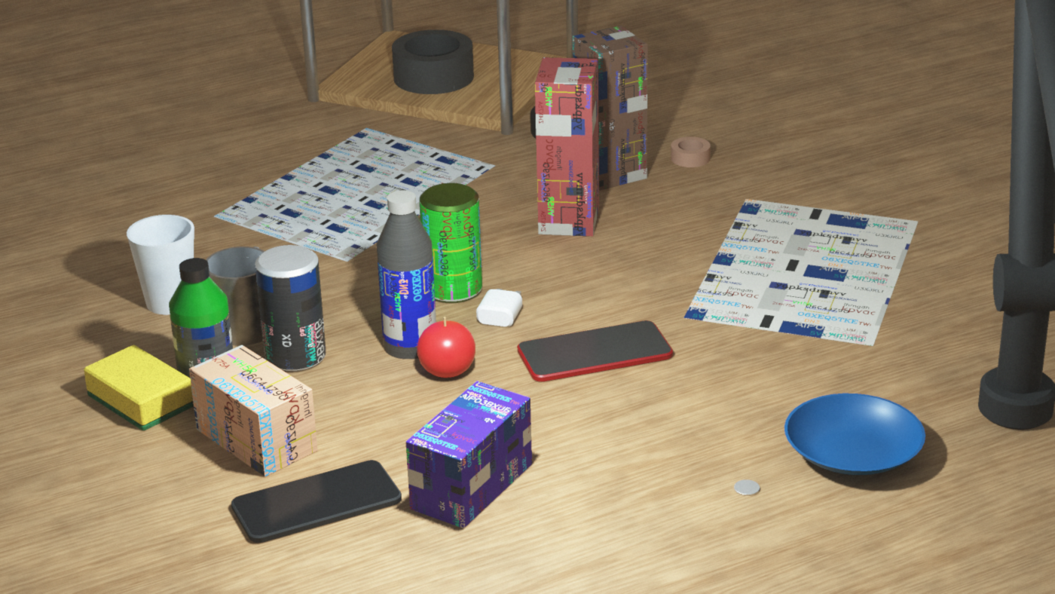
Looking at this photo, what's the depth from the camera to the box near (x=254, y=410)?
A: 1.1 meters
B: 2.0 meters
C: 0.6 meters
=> B
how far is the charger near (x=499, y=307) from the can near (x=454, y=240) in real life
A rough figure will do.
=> 0.1 meters
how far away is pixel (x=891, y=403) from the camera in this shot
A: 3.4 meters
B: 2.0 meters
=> B
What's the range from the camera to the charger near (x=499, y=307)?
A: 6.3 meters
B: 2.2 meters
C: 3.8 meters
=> B
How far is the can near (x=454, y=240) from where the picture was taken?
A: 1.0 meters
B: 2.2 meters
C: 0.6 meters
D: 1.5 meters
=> B
